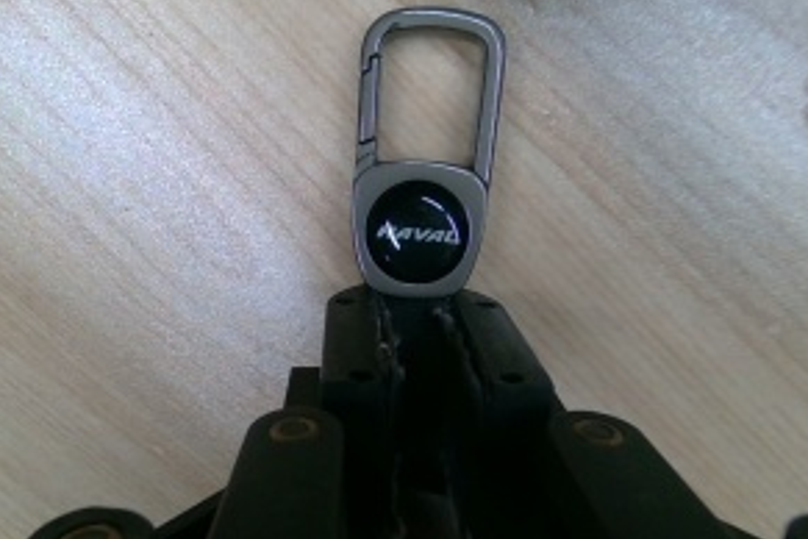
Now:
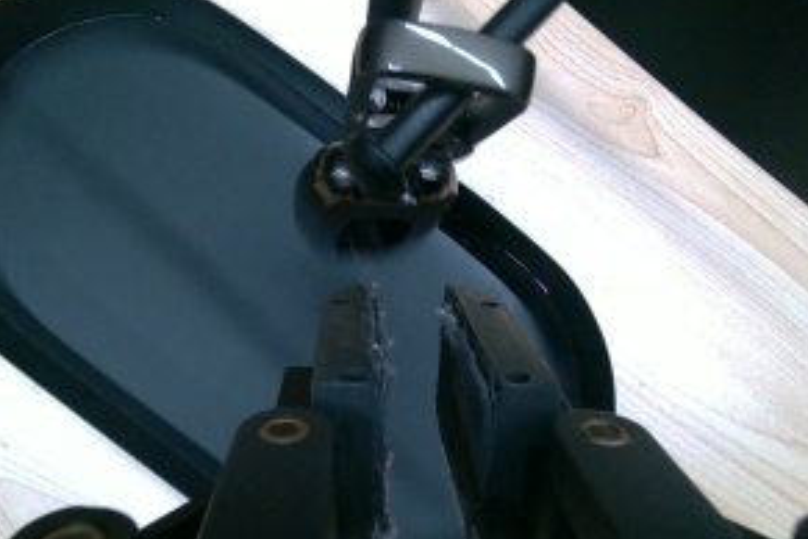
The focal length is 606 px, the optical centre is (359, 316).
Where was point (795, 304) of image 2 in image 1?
out of view
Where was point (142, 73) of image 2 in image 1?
out of view
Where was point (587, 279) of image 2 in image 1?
out of view
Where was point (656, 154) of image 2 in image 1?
out of view
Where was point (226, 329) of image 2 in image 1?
out of view
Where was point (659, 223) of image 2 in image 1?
out of view
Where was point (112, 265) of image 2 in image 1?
out of view
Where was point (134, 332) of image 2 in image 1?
out of view
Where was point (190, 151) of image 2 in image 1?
out of view
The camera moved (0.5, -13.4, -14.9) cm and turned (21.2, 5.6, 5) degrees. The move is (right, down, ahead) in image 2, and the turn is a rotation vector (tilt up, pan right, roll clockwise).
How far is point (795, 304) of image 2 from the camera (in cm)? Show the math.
Match in image 1: out of view, so can't triangulate
Estimated depth ≈ 26.7 cm
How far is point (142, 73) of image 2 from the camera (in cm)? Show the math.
Match in image 1: out of view, so can't triangulate
Estimated depth ≈ 25.3 cm
